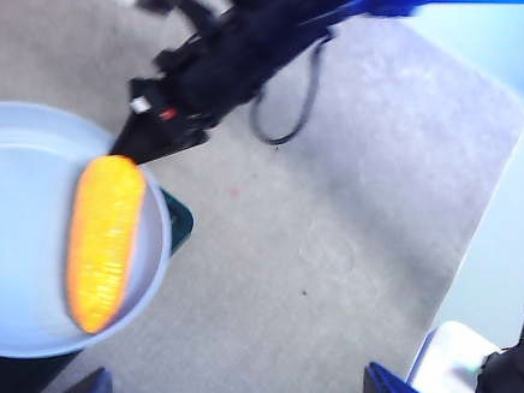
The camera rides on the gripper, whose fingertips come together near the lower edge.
Say how far the tool tip is from the yellow-orange corn @ [112, 185]. I need it in inches. A rough figure will do. Digits only.
Answer: 12
